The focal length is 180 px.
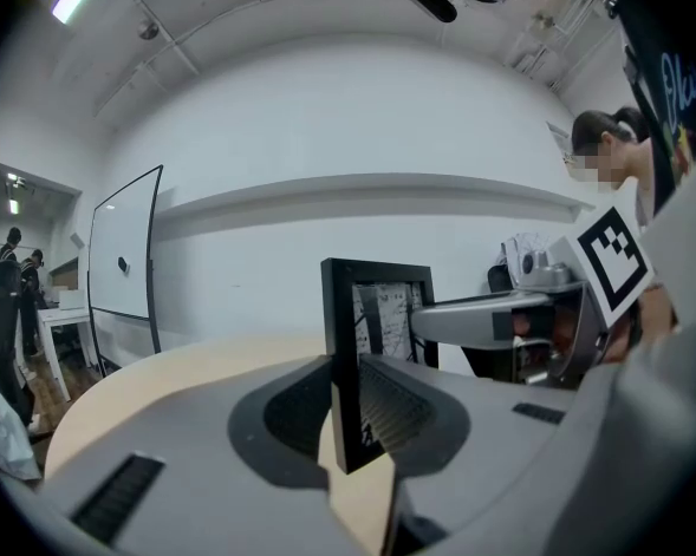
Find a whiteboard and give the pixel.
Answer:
(123, 263)

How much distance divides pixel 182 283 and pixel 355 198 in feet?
4.26

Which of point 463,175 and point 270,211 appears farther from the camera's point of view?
point 270,211

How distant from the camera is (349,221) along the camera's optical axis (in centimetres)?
93.1

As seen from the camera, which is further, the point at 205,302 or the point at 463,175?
the point at 205,302

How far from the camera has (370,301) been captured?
0.12 meters

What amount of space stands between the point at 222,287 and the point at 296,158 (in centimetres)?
86.6

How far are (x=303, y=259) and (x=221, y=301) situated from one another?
60.2 cm

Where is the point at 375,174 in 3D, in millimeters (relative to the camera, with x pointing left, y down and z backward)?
(-133, -499, -774)

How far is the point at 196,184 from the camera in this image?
793 mm

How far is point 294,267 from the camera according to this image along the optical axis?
0.95 metres

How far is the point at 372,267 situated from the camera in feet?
0.41

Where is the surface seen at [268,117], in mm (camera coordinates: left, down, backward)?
(465, -952, -770)

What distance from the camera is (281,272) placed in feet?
3.11

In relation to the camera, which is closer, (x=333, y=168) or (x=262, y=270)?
(x=333, y=168)

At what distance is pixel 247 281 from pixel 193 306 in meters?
0.50

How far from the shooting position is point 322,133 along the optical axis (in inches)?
30.16

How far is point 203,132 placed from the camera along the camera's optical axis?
784 millimetres
